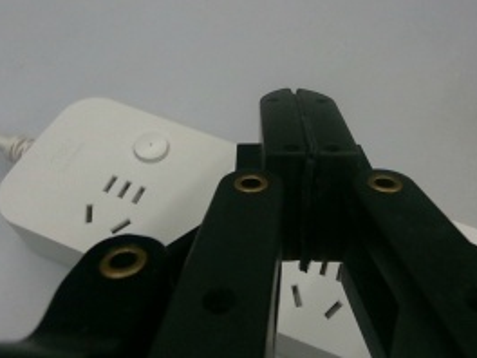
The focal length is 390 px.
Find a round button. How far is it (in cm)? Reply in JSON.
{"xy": [152, 145], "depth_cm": 17.0}
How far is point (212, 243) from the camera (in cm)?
6.2
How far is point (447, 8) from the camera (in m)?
0.32
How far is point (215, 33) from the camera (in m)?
0.27
